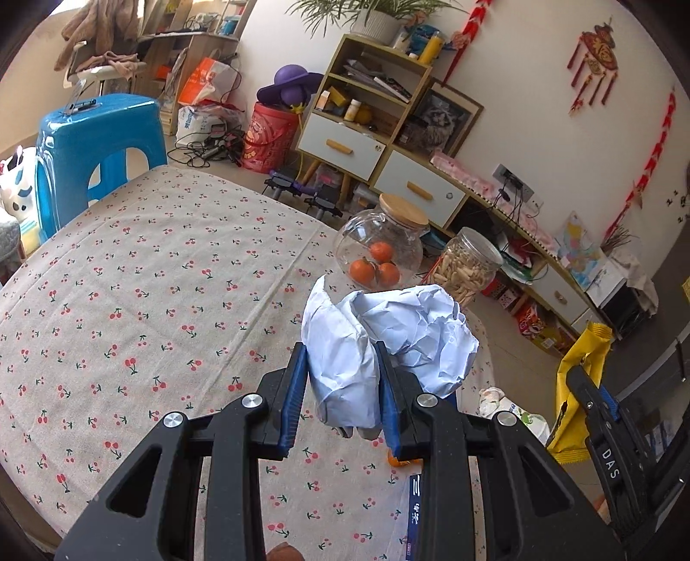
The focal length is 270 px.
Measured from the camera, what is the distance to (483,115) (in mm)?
985

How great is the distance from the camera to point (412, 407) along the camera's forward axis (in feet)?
0.24

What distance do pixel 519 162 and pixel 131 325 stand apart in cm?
158.3

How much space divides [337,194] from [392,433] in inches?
44.45

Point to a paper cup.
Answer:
(536,426)

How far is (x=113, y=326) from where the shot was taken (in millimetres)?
203

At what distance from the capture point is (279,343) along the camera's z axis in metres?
0.29

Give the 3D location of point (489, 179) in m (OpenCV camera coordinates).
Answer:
(0.788, -0.559, 1.164)

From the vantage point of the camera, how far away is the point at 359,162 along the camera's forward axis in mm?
1065

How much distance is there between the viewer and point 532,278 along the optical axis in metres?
1.08

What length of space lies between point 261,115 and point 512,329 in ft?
5.48

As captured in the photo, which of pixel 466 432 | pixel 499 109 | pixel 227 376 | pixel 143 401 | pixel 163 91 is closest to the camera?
pixel 466 432

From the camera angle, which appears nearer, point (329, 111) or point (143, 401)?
point (143, 401)

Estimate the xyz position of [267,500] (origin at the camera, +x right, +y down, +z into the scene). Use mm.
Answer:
(-63, 185, 167)

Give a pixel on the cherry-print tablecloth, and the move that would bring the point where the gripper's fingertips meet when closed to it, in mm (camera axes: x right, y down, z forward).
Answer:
(151,281), offset (-227, -40, 132)

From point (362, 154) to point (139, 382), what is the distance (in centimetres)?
111.4

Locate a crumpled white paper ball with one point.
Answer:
(388,341)

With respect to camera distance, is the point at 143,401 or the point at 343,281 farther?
the point at 343,281

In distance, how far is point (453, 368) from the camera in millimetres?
110

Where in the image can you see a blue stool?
(95, 143)

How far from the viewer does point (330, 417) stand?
10.1 centimetres

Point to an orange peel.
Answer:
(398,463)
